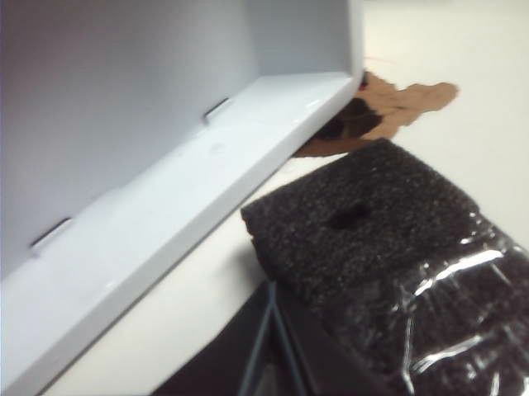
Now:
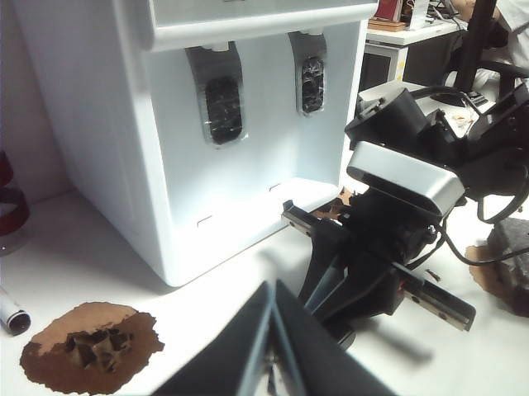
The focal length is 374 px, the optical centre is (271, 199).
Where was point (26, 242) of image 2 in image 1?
out of view
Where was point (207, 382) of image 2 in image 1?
on the gripper
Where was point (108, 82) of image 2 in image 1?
out of view
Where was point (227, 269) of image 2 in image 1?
[117, 350]
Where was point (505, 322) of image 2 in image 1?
out of view
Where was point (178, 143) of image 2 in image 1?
out of view
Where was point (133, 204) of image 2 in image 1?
out of view
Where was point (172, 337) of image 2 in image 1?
out of view
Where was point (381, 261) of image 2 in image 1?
out of view
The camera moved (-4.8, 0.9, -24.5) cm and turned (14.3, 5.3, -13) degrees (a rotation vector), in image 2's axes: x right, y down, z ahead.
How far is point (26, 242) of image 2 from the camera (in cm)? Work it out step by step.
In image 1: out of view, so can't triangulate
Depth by eye ≈ 42.2 cm
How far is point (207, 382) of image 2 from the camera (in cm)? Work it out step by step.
In image 1: it moves with the camera, so can't triangulate
Depth by eye ≈ 6.3 cm
